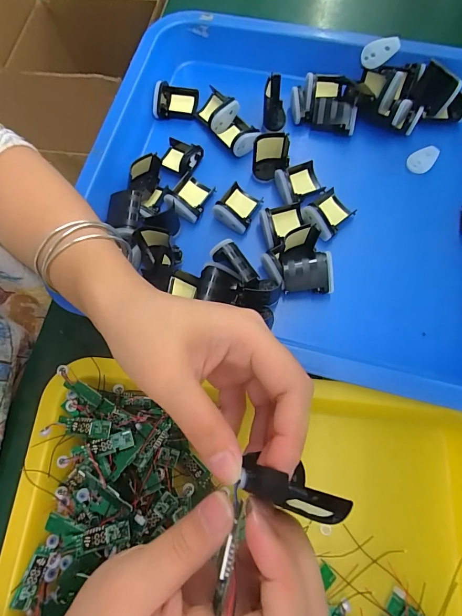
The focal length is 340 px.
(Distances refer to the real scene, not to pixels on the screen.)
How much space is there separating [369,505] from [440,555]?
49 millimetres

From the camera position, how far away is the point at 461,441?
243mm

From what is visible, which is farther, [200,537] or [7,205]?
[7,205]

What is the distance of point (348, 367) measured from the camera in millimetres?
240

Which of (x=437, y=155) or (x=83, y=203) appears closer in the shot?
(x=83, y=203)

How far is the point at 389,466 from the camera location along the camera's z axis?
260mm

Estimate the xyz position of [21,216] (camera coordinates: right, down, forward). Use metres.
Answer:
(-0.148, -0.064, 0.236)

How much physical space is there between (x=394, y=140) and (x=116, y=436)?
369 millimetres

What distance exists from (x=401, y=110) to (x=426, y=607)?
0.401 m

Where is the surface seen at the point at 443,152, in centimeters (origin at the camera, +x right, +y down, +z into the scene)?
(20.7, -15.1, 32.6)

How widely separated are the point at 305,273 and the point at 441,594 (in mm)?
248

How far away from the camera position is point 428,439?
25.3 centimetres

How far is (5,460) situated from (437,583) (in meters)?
0.325

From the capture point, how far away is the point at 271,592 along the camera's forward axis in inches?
4.47

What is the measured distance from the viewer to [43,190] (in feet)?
0.768

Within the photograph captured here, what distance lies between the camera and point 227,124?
1.119 feet

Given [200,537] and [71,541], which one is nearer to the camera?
[200,537]

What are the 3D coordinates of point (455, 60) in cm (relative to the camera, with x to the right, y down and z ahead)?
(21.2, -23.4, 31.6)

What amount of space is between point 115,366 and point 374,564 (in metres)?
0.233

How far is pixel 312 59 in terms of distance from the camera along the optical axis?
1.148 feet

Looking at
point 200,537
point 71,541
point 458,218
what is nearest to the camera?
point 200,537

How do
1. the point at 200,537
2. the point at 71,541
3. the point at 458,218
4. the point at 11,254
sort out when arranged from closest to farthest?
the point at 200,537 → the point at 71,541 → the point at 11,254 → the point at 458,218

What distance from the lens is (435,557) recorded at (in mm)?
229
